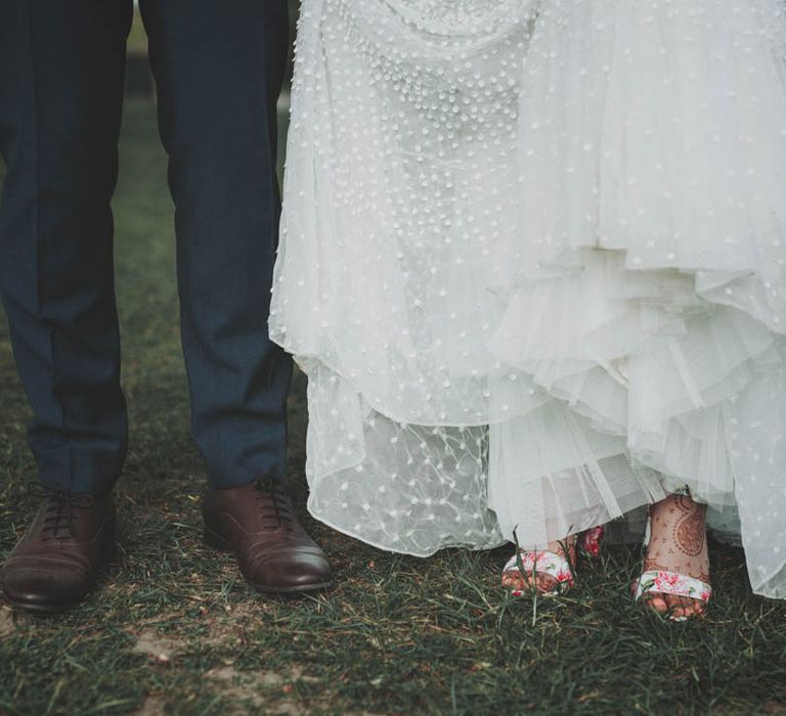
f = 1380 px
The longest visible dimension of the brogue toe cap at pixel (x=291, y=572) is ten centimetres.
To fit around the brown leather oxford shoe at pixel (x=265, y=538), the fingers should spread ten centimetres.
